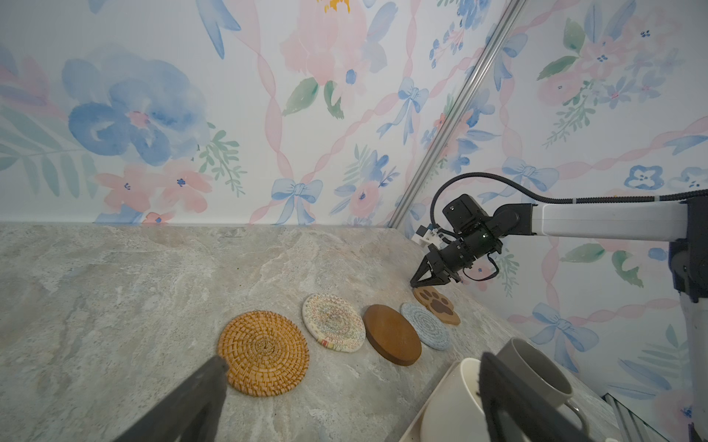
further back: the rattan coaster at [264, 352] or the cream cup at [452, 406]: The rattan coaster.
nearer item, pixel [492, 312] vs pixel [106, 230]: Pixel [106, 230].
distance from camera to pixel [616, 248]: 0.61 m.
pixel [356, 406] distance from lens: 0.29 m.
distance from camera to pixel [251, 357]: 0.28 m.
closer one (pixel [387, 108], pixel [64, 233]): Pixel [64, 233].
